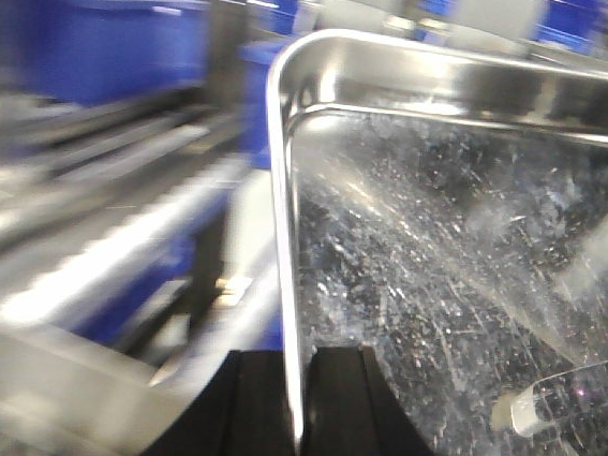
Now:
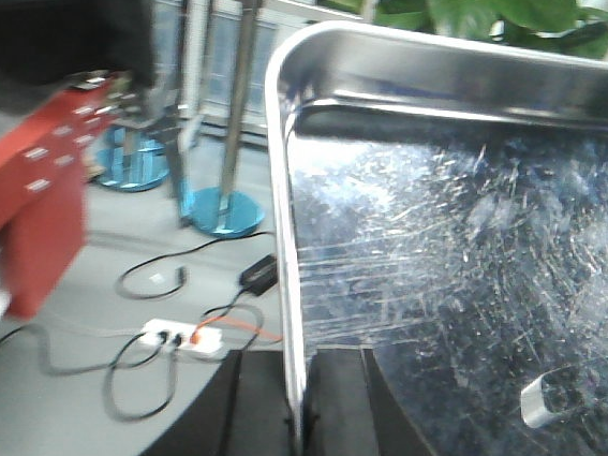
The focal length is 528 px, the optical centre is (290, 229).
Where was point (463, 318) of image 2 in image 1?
[461, 322]
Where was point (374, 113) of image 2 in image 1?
[373, 117]
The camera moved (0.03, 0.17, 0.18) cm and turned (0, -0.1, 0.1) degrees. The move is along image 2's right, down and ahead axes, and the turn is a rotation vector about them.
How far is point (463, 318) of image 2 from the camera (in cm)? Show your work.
Match in image 1: (461, 322)
Lens distortion: small
Without the rotation = (461, 322) rotated by (0, 0.1, -0.1) degrees = (462, 322)
Shift in y = 322 - 318 = 4 px, too small to triangulate
Depth: about 18.9 cm
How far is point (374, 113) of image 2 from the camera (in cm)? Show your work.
Match in image 1: (373, 117)
Lens distortion: small
Without the rotation = (373, 117) rotated by (0, 0.1, -0.1) degrees = (374, 117)
Shift in y = 117 - 113 = 4 px, too small to triangulate
Depth: about 21.1 cm
